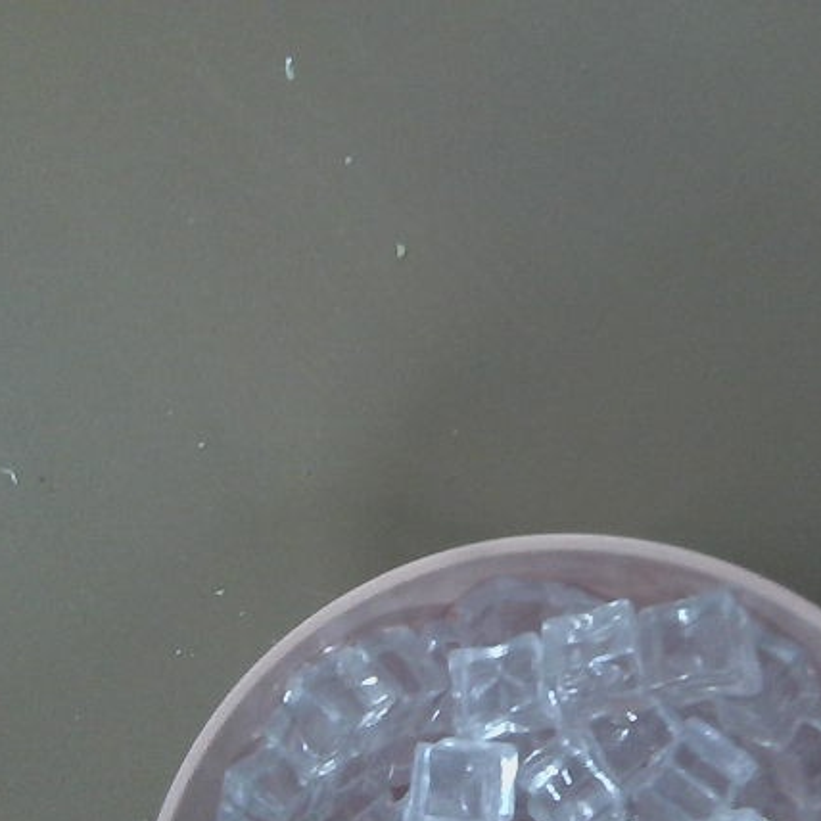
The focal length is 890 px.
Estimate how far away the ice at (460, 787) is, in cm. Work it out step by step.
True size ≈ 2.7 cm
Opposite edges: (410, 782), (513, 793)
Apparent size = √((513 − 410)² + (793 − 782)²) = 104 px
Depth = focal length × true size / apparent size = 890 × 2.7 / 104 = 23.1 cm
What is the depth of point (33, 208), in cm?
30.8
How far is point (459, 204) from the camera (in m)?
0.29
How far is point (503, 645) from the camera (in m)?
0.23
